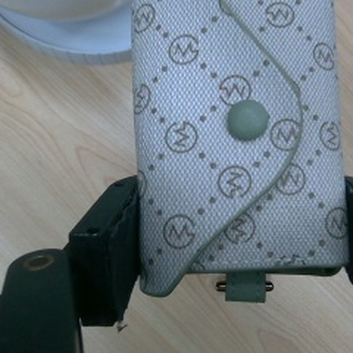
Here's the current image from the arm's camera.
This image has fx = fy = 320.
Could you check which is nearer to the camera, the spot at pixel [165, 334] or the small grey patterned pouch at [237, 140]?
That would be the small grey patterned pouch at [237, 140].
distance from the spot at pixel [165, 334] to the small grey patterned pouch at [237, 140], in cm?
It's about 17.3 centimetres.
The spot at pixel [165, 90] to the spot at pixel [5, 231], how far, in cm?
Around 18.1 centimetres.
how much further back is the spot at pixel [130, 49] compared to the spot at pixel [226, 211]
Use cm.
14.0 centimetres, approximately.
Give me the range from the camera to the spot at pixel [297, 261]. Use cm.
8.0 centimetres, roughly.
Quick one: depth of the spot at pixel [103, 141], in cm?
It's 22.8 centimetres away.
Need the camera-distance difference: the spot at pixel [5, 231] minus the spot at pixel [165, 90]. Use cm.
I'd say 13.4 centimetres.
